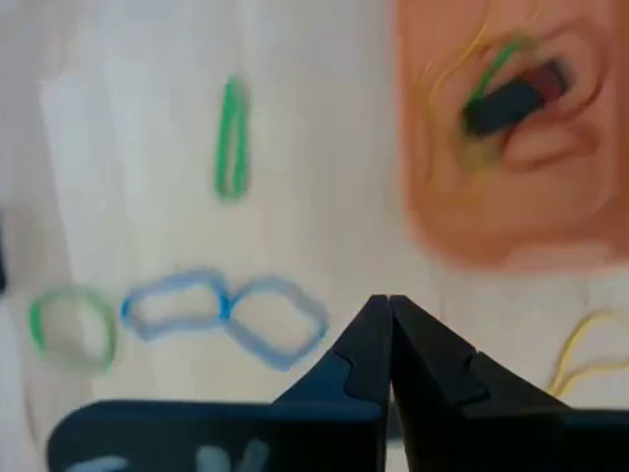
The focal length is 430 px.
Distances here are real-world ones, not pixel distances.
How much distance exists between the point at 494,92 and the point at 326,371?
0.702 feet

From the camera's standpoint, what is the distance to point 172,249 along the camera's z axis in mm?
278

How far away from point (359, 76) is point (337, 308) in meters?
0.14

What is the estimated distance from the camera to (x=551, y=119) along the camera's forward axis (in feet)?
0.78

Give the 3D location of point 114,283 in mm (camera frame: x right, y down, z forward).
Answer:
(-131, 32, 284)

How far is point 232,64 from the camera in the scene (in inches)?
10.47

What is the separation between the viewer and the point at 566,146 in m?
0.24

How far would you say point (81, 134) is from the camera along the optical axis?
281mm

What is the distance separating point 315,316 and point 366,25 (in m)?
0.18

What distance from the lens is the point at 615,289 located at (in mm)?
243

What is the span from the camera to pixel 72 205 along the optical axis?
28.5cm

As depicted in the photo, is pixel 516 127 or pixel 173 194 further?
pixel 173 194

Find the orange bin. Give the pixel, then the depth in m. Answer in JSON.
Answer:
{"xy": [528, 197], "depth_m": 0.243}

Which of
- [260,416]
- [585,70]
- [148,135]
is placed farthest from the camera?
[148,135]

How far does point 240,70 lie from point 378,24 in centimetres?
8.8

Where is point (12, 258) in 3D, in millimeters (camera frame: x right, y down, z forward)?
(-203, 16, 293)

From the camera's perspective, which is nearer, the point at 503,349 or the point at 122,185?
the point at 503,349

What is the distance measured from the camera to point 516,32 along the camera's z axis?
0.24 metres
